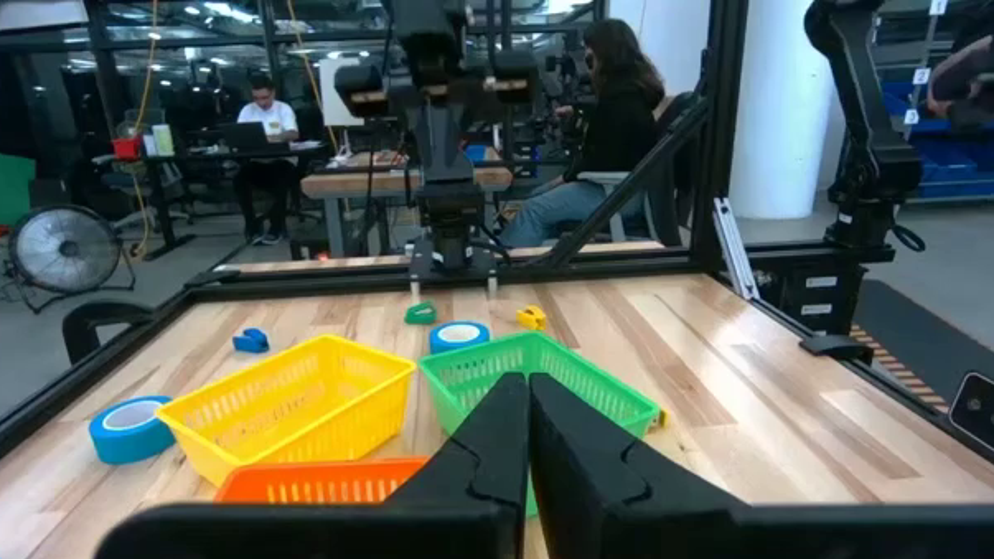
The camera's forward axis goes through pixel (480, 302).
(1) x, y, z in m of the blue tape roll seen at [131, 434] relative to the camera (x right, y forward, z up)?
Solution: [-0.263, 0.398, -0.099]
